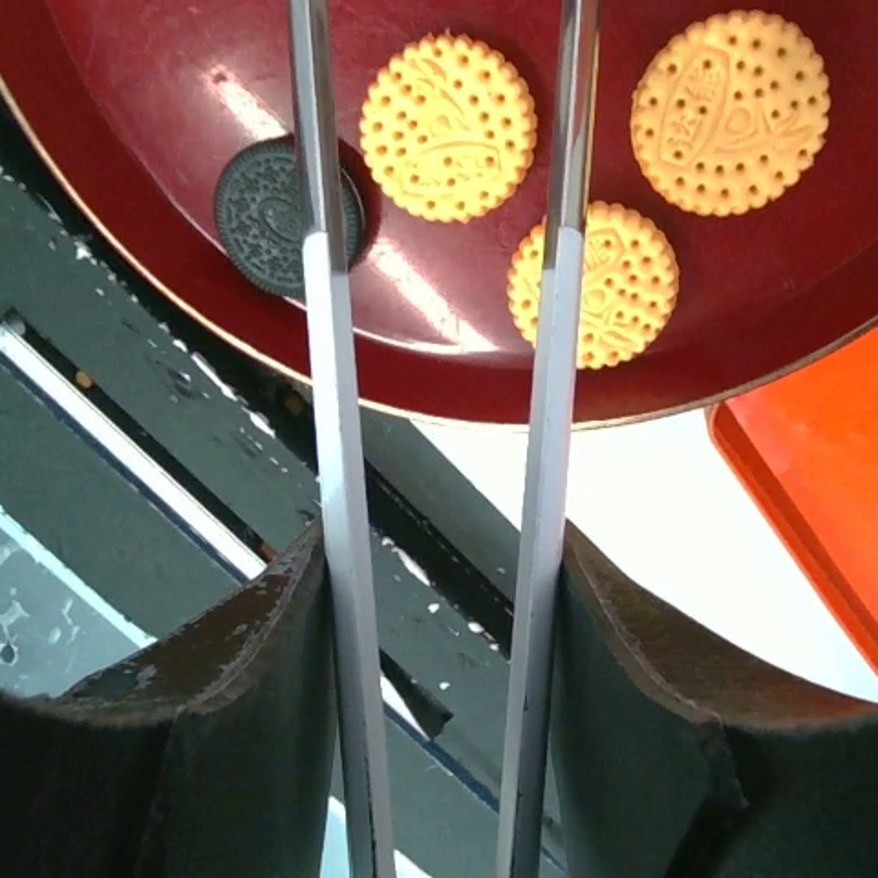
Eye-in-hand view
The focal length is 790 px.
<question>Down or up in the picture: which way must the dark red plate at x=147, y=81 go to end up at the embossed dark round at x=260, y=220?</question>
<answer>Down</answer>
<question>Horizontally in the frame, is the dark red plate at x=147, y=81 to the right or left of the hand?</question>
<answer>Left</answer>
<question>Keeping the gripper still, would the embossed dark round at x=260, y=220 need to go left to be in line with it? Reply YES or NO.</question>
<answer>NO</answer>
